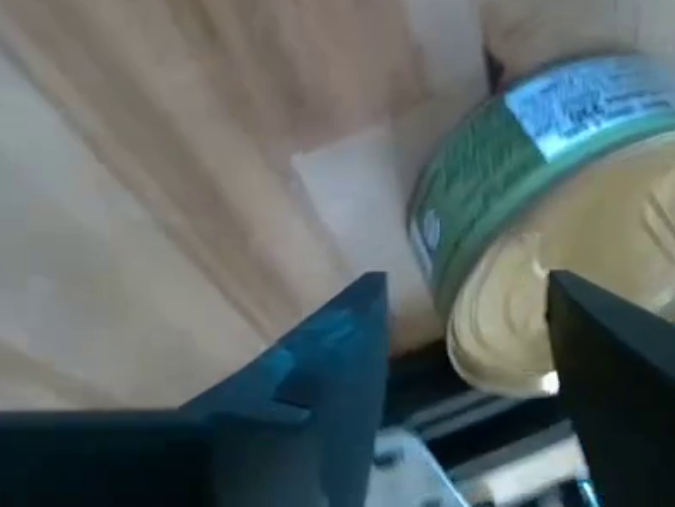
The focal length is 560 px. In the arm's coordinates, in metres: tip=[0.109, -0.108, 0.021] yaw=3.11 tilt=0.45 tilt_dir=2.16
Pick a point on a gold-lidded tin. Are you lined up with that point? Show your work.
Gold-lidded tin: at (602, 215)
Going straight down, the gripper lands at: (459, 254)
Gap right in the image: about 0.031 m
Gap up in the image: about 0.006 m
Image right, in the arm's axes = (cos(yaw), sin(yaw)) = (cos(3.11), sin(3.11)) = (-1.000, 0.032)
Image up, in the arm's axes = (-sin(yaw), cos(yaw)) = (-0.032, -1.000)
Move = gap right * image right + gap up * image up = 0.031 * (-1.000, 0.032) + 0.006 * (-0.032, -1.000) = (-0.031, -0.005) m
Target = tip + move = (0.109, -0.108) + (-0.031, -0.005) = (0.078, -0.113) m
Length of the move = sqrt((-0.031)^2 + (-0.005)^2) = 0.031 m
Lined up (within 0.02 m)? 0.031 >= 0.02, so no
